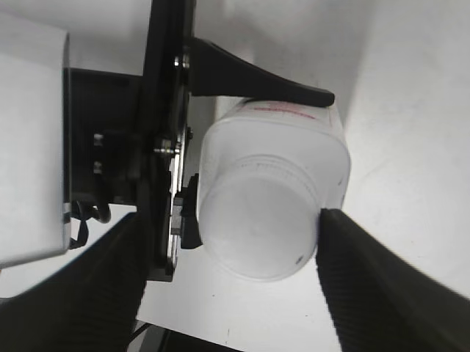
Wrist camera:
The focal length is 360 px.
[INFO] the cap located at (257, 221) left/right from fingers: Right 0.8 centimetres
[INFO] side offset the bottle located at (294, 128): Right 2.4 centimetres
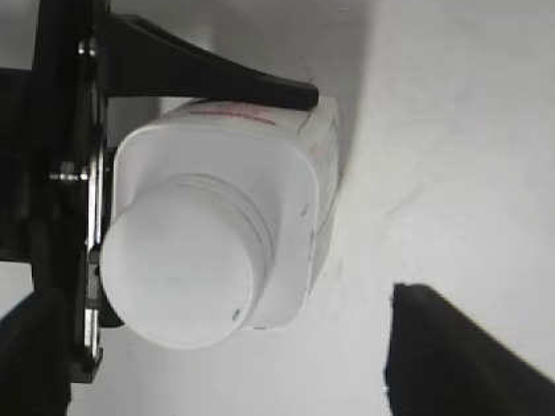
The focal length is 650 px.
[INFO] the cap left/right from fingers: Left 1.0 centimetres
